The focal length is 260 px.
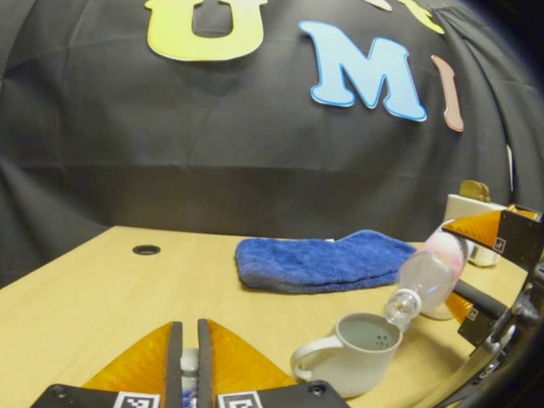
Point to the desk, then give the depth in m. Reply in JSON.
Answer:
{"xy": [59, 310], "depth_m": 0.207}

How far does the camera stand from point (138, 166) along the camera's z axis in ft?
1.86

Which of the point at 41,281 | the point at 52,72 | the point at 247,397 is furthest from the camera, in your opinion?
the point at 52,72

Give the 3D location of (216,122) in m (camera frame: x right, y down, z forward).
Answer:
(-0.126, -0.230, 0.591)

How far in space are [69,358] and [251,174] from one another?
0.56 metres

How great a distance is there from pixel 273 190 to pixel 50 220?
0.64m

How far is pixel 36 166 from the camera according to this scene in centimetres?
48.2

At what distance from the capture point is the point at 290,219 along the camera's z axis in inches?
26.47

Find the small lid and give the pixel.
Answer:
(190, 358)

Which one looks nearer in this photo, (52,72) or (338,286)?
(338,286)

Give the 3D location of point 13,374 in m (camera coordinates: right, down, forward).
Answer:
(-0.203, 0.177, 0.082)

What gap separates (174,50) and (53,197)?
58.3 centimetres

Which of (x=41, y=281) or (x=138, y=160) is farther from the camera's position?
(x=138, y=160)

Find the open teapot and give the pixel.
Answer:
(354, 353)

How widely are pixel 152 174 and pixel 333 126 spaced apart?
1.620 feet

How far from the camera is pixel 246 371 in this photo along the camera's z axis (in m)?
0.08

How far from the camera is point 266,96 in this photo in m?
0.61

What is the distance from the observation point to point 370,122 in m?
0.66

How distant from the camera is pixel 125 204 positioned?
588 millimetres

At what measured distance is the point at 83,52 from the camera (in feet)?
1.49
